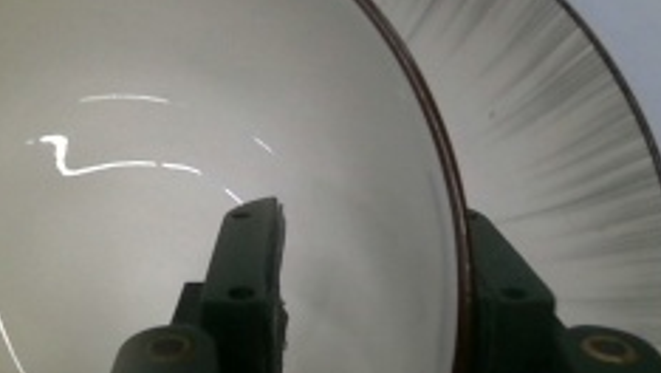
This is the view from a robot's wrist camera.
Seen from the camera, the point at 24,193 lies at a depth of 12 cm.
Of the pair the plate at 560,128 and the point at 467,351, the one farther out is the plate at 560,128.
The point at 622,264 sits deeper in the scene than the point at 261,354, by 5 cm.
The distance from the point at 529,354 to the plate at 560,128 is 7 cm.
The estimated distance from the point at 24,193 to the point at 622,264 is 12 cm.
